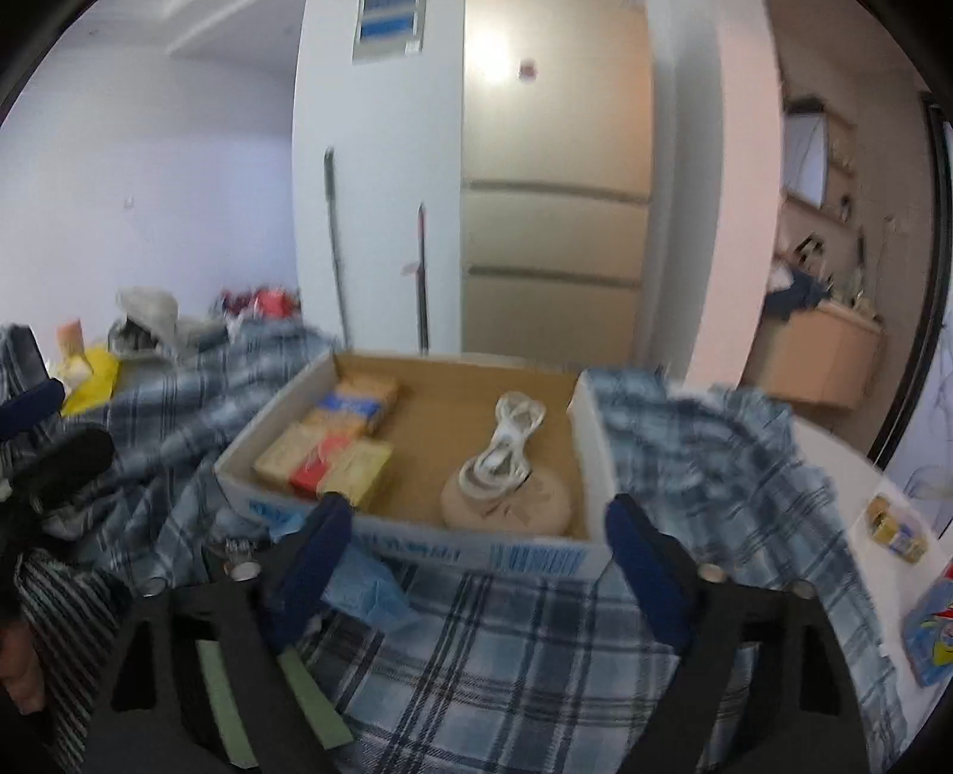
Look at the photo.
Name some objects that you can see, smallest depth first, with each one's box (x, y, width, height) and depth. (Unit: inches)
1. blue snack package: [322, 544, 97, 90]; 5.5 in
2. white cable: [459, 392, 86, 108]; 9.3 in
3. cardboard box: [215, 354, 401, 226]; 12.7 in
4. refrigerator: [461, 0, 192, 366]; 30.9 in

